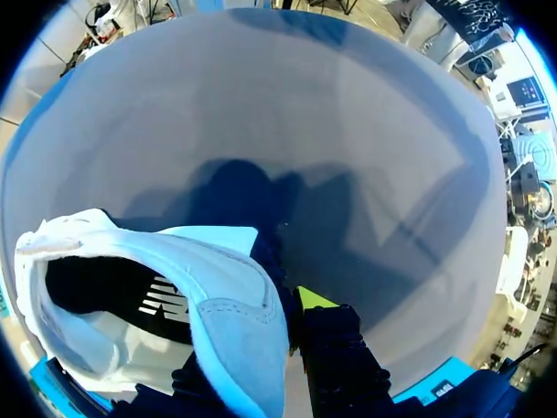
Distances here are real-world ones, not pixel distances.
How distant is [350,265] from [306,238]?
51mm

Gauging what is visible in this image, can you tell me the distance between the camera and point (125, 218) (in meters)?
0.134

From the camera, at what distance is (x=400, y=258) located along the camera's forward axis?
0.559 ft

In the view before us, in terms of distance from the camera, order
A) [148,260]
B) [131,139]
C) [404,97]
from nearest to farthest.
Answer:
[148,260] < [131,139] < [404,97]

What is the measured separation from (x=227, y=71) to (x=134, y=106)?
3.89 inches

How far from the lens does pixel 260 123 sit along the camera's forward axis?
150 mm

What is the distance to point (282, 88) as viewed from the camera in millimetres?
152

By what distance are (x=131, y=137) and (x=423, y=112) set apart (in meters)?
0.334

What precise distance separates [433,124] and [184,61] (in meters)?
0.310

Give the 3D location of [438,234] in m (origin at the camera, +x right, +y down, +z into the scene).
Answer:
(0.201, 0.031, 0.180)

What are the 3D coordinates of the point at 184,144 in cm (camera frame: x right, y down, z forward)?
(-7.8, -5.4, 14.1)

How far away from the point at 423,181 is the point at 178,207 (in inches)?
9.82

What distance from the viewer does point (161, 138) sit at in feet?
0.453

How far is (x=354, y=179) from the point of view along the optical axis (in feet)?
0.530

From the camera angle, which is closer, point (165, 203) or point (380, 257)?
point (165, 203)

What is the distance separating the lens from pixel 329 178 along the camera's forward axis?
15.8cm

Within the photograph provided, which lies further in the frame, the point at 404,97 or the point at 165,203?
the point at 404,97

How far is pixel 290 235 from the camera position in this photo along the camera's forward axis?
15.4 cm

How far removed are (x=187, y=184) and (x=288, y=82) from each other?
0.421 ft

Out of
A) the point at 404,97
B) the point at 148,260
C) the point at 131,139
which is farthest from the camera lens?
the point at 404,97

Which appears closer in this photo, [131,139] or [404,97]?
[131,139]

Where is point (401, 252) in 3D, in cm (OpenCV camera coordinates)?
(13.0, 4.6, 17.1)

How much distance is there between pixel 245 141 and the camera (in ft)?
0.488
